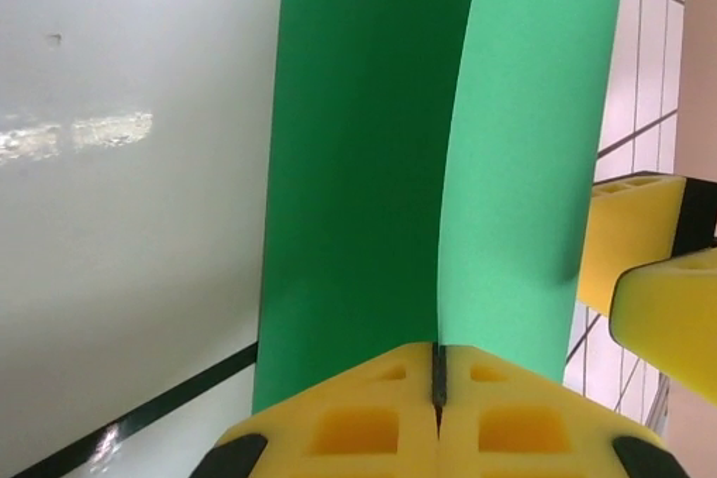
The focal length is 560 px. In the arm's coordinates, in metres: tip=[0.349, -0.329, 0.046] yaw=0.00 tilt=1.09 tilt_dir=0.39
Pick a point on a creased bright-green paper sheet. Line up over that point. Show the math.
Creased bright-green paper sheet: at (500, 293)
Going straight down, the gripper lands at: (298, 333)
Offset right in the picture ≈ 0.014 m
Offset up in the picture ≈ 0.011 m
Picture right, in the arm's axes = (cos(yaw), sin(yaw)) = (cos(0.00), sin(0.00)) = (1.000, 0.000)
Picture up, in the arm's axes = (-sin(yaw), cos(yaw)) = (0.000, 1.000)
Move = offset right × picture right + offset up × picture up = 0.014 × (1.000, 0.000) + 0.011 × (0.000, 1.000) = (0.014, 0.011) m
Goal = tip + move = (0.349, -0.329) + (0.014, 0.011) = (0.363, -0.318) m
Distance to move = √(0.014² + 0.011²) = 0.018 m
Lined up to begin with (within 0.02 m)? 0.018 < 0.02, so yes
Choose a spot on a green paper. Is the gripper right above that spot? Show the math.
Green paper: at (544, 4)
Going straight down, the gripper lands at: (298, 333)
Offset right in the picture ≈ 0.016 m
Offset up in the picture ≈ 0.062 m
Picture right, in the arm's axes = (cos(yaw), sin(yaw)) = (cos(0.00), sin(0.00)) = (1.000, 0.000)
Picture up, in the arm's axes = (-sin(yaw), cos(yaw)) = (0.000, 1.000)
Move = offset right × picture right + offset up × picture up = 0.016 × (1.000, 0.000) + 0.062 × (0.000, 1.000) = (0.016, 0.062) m
Goal = tip + move = (0.349, -0.329) + (0.016, 0.062) = (0.365, -0.267) m
Distance to move = √(0.016² + 0.062²) = 0.064 m
Lined up (within 0.02 m)? 0.064 ≥ 0.02, so no
